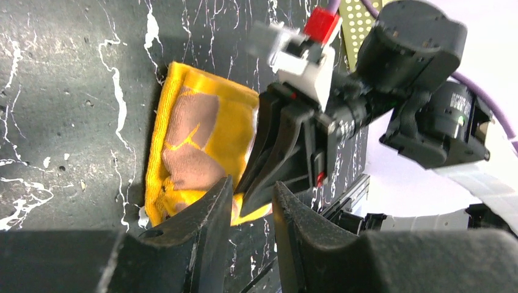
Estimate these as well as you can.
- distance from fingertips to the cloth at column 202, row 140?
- 13 centimeters
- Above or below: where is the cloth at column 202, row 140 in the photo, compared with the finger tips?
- above
